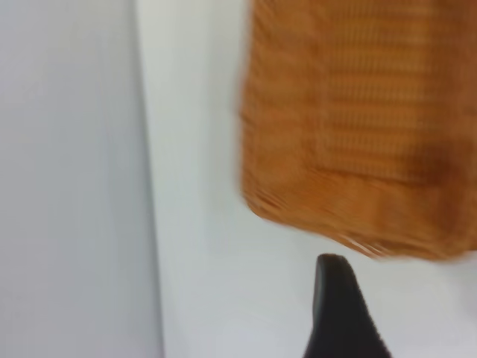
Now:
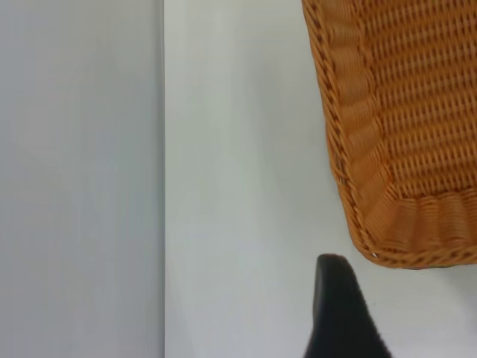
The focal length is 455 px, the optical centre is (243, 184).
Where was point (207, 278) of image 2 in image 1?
[197, 288]
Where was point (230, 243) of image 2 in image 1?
[219, 250]
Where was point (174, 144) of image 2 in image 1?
[154, 148]
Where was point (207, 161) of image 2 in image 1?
[190, 164]
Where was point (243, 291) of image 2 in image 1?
[236, 300]
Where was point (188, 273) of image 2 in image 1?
[176, 283]
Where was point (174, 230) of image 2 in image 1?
[159, 238]
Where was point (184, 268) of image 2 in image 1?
[172, 278]
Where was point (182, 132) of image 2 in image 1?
[161, 135]
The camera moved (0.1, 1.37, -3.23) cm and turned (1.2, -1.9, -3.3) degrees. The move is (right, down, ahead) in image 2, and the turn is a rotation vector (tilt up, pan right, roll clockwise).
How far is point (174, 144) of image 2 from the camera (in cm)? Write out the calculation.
Same point in image 1: (154, 148)
Lens distortion: small
Without the rotation = (154, 148) rotated by (-1.2, 1.9, 3.3) degrees = (172, 153)
Shift in y = 153 - 144 = 9 px, too small to triangulate
Depth ≈ 60.9 cm
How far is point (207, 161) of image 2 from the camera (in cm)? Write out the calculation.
Same point in image 1: (190, 164)
Lens distortion: small
Without the rotation = (190, 164) rotated by (-1.2, 1.9, 3.3) degrees = (206, 171)
Shift in y = 171 - 161 = 10 px
Pixels from centre = 171 - 184 = -13 px
Depth = (focal length × move down - pixels from centre × move ahead) / shift = (455 × 1.37 - (-13) × (-3.23)) / 10 = (623.35 - 41.99) / 10 = 581.36 / 10 = 58.1 cm
